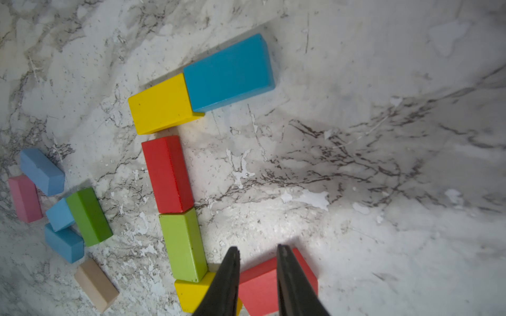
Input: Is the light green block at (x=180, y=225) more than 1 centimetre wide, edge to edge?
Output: yes
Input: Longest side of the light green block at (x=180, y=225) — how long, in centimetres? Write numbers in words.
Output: six centimetres
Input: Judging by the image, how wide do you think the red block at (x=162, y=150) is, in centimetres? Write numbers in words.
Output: three centimetres
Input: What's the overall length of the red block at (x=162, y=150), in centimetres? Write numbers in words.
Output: six centimetres
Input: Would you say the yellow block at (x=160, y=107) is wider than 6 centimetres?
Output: no
